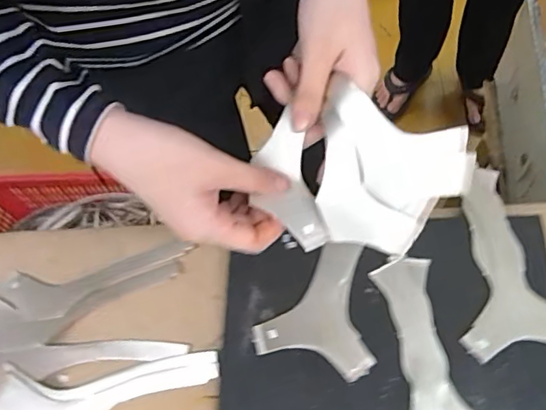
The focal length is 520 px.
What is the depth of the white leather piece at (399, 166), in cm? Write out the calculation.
Endpoints: (323, 129), (473, 168)
Real span ≈ 11.0 cm
Span in the image = √((473 - 323)² + (168 - 129)²) = 155 px
Depth = focal length · real span / span in the image = 520 · 11.0 / 155 = 36.9 cm
